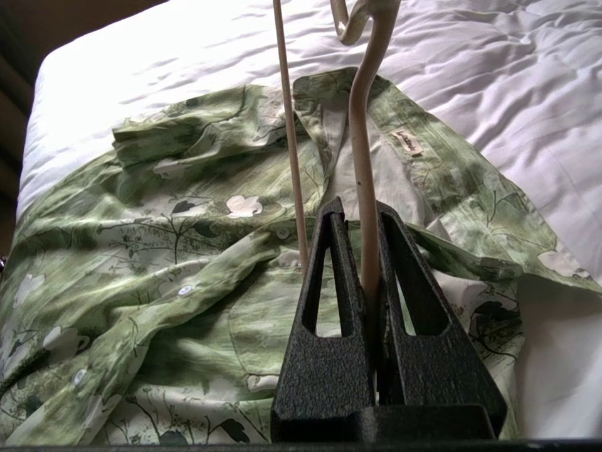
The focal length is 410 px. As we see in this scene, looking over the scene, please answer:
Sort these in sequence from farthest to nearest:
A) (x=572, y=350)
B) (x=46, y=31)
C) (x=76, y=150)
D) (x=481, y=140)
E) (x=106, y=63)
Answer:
(x=46, y=31) → (x=106, y=63) → (x=76, y=150) → (x=481, y=140) → (x=572, y=350)

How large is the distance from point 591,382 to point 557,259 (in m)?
0.094

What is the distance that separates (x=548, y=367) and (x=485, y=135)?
0.243 m

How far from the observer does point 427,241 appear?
302 millimetres

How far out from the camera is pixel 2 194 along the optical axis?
161.2cm

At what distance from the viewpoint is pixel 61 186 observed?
505mm

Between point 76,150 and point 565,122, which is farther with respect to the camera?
point 76,150

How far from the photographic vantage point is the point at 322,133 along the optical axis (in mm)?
439

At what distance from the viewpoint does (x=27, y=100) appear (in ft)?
4.855

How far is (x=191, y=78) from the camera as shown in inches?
24.15

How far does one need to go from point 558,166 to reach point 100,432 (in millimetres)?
445

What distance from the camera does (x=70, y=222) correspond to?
447 mm

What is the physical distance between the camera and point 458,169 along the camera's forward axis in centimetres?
36.8

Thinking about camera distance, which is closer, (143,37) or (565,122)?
(565,122)

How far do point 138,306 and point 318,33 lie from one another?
1.539 feet

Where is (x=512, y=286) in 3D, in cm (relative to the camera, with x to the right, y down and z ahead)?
(14.9, 4.3, 27.3)

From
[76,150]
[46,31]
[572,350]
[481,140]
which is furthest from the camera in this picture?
[46,31]

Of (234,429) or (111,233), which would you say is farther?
(111,233)

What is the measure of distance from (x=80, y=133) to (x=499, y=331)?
0.587m

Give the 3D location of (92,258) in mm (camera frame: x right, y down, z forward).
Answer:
(-212, 34, 421)

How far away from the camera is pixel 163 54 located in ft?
2.222

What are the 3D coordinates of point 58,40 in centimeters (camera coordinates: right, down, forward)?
(-81.7, -62.7, 139.8)

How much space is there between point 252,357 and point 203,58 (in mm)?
510
